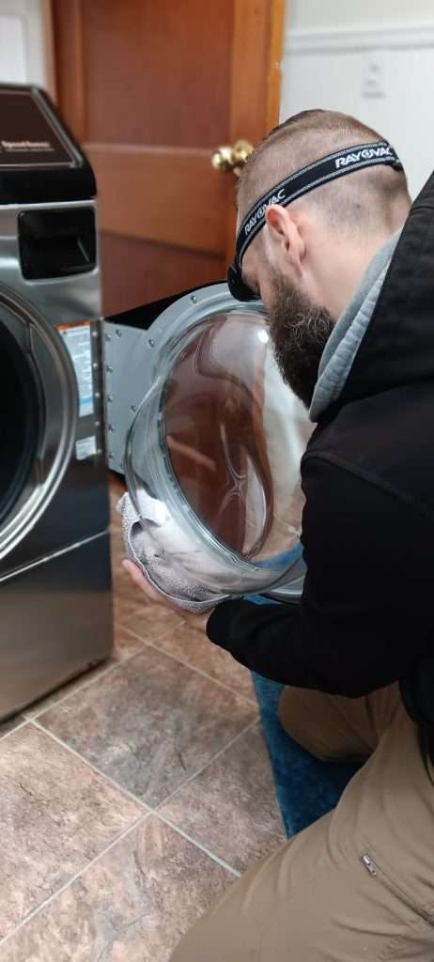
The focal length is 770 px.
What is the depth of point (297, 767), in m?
1.231
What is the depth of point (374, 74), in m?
1.574
